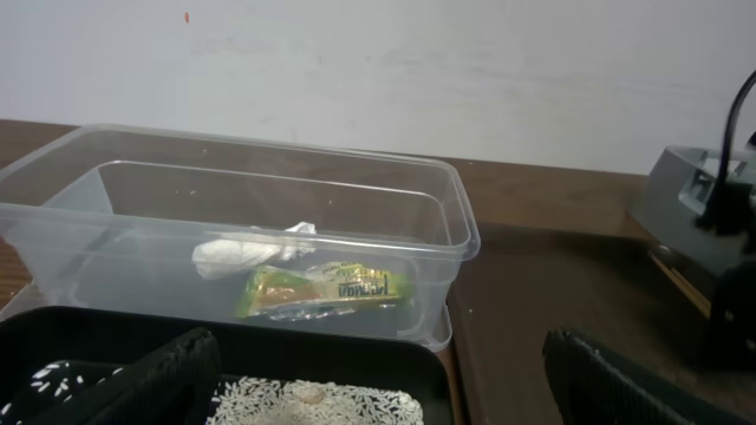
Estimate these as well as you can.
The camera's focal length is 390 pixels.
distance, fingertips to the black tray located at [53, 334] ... 25 cm
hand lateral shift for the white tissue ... left by 10 cm
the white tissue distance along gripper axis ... 14 cm
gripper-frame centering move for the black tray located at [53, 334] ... left by 21 cm, then down by 10 cm
